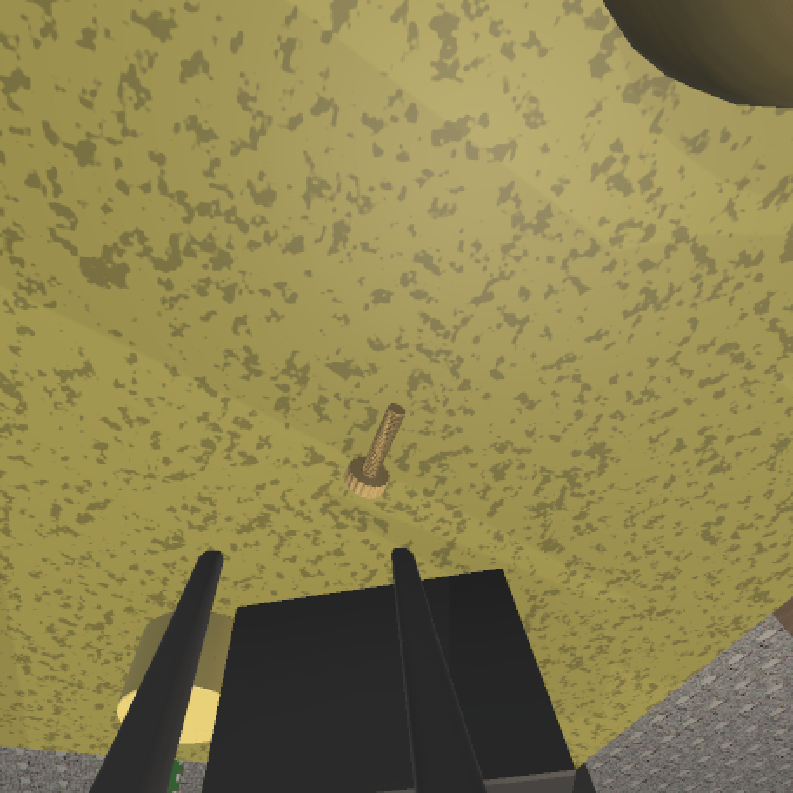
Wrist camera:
gripper approach distance the bolt at (369, 470)	0.025 m
the bolt at (369, 470) horizontal side vs hand	right
measured fingertip distance to the box at (348, 694)	0.061 m
distance from fingertips to the surface at (19, 317)	0.087 m
